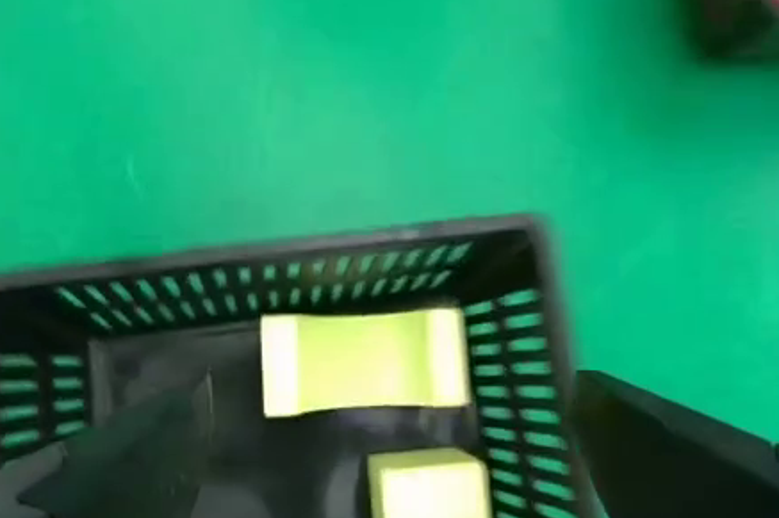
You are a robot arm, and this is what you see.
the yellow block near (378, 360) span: 6cm
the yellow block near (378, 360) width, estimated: 3cm
